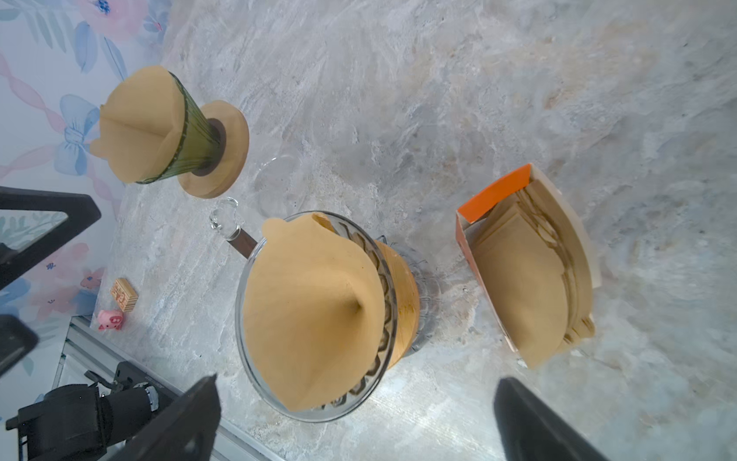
Along the camera's viewing axis, the spot at pixel x=371, y=459 is 31.4 cm out.
Along the camera's viewing axis, the spot at pixel x=323, y=152 is 39.8 cm out.
Along the camera's viewing axis, the spot at pixel x=70, y=152 is 55.2 cm out.
Along the camera's viewing axis, the spot at pixel x=515, y=13 is 32.1 cm out.
